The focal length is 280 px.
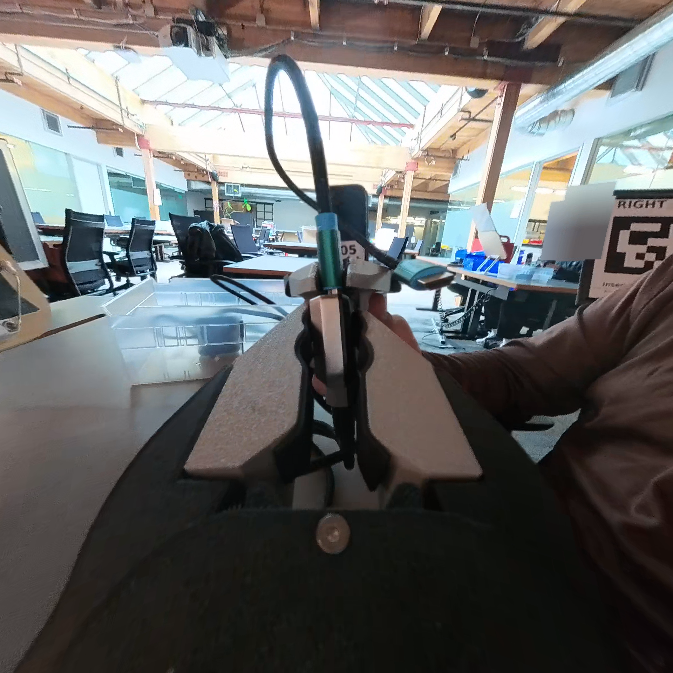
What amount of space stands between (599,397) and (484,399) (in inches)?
4.46

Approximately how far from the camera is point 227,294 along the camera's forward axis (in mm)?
522

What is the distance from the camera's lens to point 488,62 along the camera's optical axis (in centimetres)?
340.0

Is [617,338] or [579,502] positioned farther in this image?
[617,338]

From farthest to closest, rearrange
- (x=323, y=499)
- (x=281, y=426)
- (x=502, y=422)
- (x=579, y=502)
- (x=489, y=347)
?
(x=489, y=347) > (x=502, y=422) > (x=579, y=502) > (x=323, y=499) > (x=281, y=426)

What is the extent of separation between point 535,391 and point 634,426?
4.20 inches

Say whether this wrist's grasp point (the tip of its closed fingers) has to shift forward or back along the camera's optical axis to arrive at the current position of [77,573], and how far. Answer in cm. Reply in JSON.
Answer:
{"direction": "back", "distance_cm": 10.4}

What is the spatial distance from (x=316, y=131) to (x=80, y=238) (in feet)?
9.692

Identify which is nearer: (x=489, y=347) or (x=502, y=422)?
(x=502, y=422)

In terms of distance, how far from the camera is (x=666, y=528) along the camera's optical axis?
0.685ft

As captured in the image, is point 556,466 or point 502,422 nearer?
point 556,466

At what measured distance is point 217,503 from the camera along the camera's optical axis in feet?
0.190

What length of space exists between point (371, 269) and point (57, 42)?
580.1 centimetres

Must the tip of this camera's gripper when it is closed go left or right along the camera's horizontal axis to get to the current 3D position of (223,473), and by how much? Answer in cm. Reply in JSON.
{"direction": "left", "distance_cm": 2.5}

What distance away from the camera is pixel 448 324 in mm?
3276

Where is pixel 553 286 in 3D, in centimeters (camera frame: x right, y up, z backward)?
(133.6, 31.0, -173.8)

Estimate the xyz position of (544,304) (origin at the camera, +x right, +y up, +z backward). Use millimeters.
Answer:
(1483, 231, -2016)

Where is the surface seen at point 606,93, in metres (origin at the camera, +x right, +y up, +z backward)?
(3.352, 3.021, -3.509)

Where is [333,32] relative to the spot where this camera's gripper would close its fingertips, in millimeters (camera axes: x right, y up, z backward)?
(-34, 3516, -3124)

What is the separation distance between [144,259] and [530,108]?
536.5 cm

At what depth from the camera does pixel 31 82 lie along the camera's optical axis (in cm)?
473.7

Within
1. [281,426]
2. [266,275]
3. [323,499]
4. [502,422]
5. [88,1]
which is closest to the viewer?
[281,426]

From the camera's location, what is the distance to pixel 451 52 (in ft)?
10.922

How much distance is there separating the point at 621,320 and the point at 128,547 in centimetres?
45.2

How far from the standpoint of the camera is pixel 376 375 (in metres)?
0.090

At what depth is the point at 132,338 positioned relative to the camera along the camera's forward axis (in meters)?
0.324

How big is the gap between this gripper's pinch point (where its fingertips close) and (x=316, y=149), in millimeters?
72
